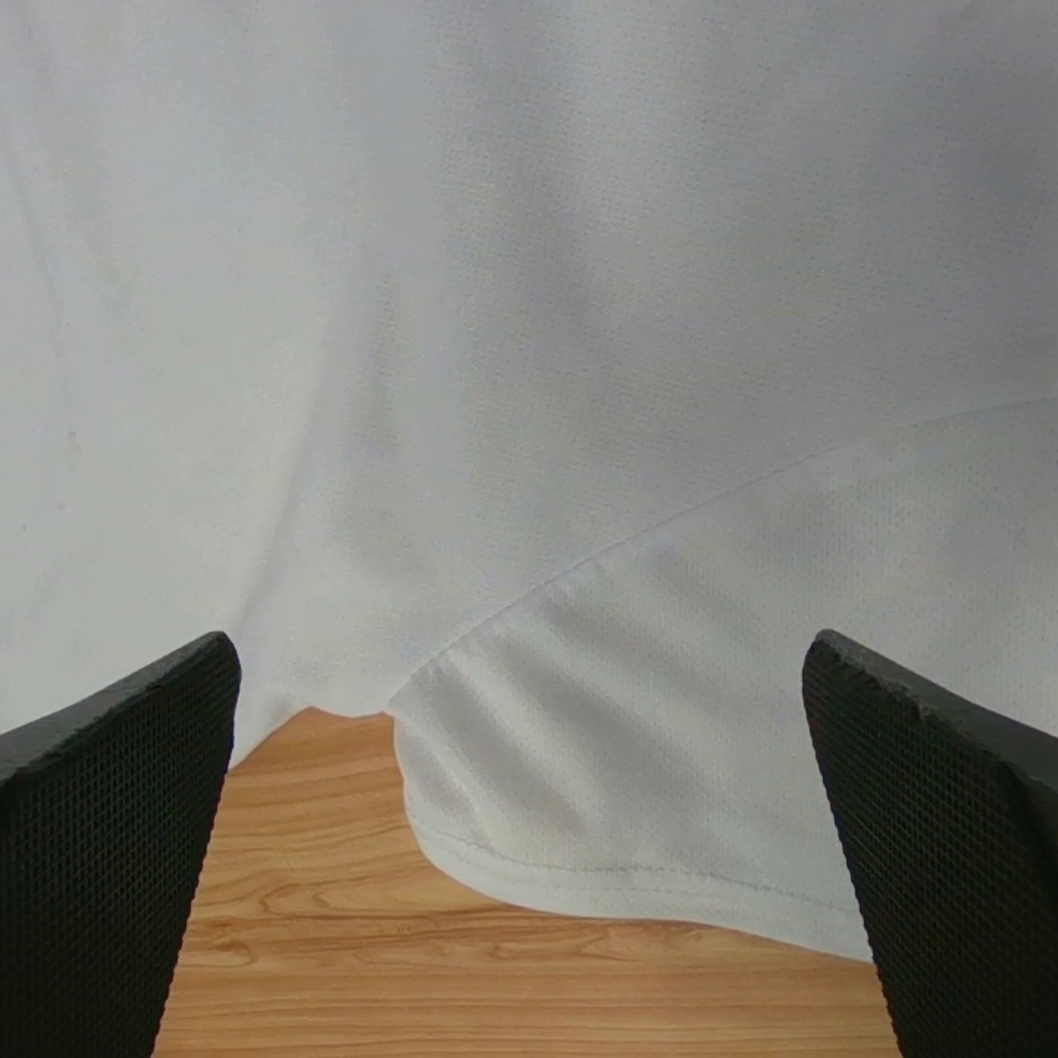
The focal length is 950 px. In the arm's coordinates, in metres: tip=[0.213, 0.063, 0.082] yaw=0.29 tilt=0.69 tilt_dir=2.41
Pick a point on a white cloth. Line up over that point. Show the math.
White cloth: at (513, 350)
Where the gripper would land: (657, 514)
Offset right in the picture ≈ -0.034 m
Offset up in the picture ≈ 0.035 m
Picture right, in the arm's axes = (cos(yaw), sin(yaw)) = (cos(0.29), sin(0.29)) = (0.958, 0.286)
Picture up, in the arm's axes = (-sin(yaw), cos(yaw)) = (-0.286, 0.958)
Move = offset right · picture right + offset up · picture up = -0.034 · (0.958, 0.286) + 0.035 · (-0.286, 0.958) = (-0.043, 0.024) m
Goal = tip + move = (0.213, 0.063) + (-0.043, 0.024) = (0.170, 0.087) m
Length of the move = √((-0.043)² + 0.024²) = 0.049 m
Lined up before the move (within 0.02 m)? 0.049 ≥ 0.02, so no
